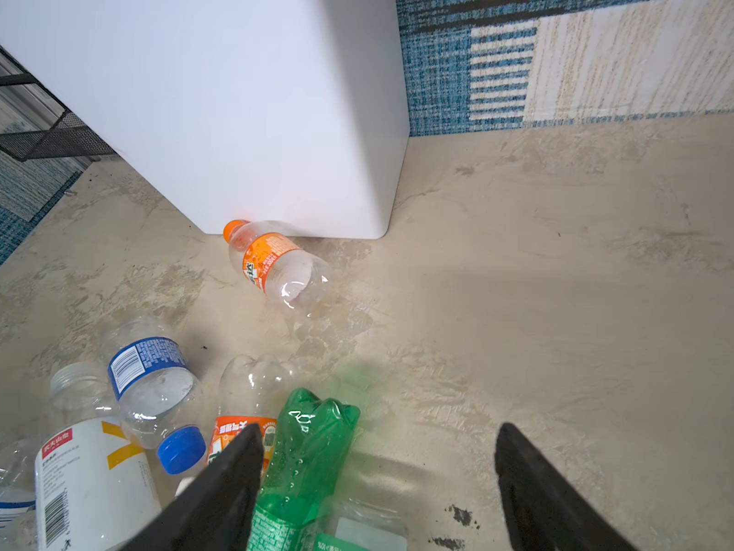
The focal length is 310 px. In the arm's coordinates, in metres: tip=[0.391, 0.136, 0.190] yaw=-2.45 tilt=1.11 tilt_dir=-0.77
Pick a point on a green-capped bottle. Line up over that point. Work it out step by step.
Green-capped bottle: at (316, 423)
Spot straight below the gripper: (430, 486)
Offset right in the picture: about -0.068 m
Offset up in the picture: about 0.033 m
Picture right, in the arm's axes = (cos(yaw), sin(yaw)) = (cos(-2.45), sin(-2.45)) = (-0.770, -0.638)
Picture up, in the arm's axes = (-sin(yaw), cos(yaw)) = (0.638, -0.770)
Move = offset right * picture right + offset up * picture up = -0.068 * (-0.770, -0.638) + 0.033 * (0.638, -0.770) = (0.073, 0.018) m
Target = tip + move = (0.391, 0.136) + (0.073, 0.018) = (0.464, 0.154) m
Distance to move = sqrt(0.073^2 + 0.018^2) = 0.075 m
Lined up to begin with (within 0.02 m)? 0.075 >= 0.02, so no
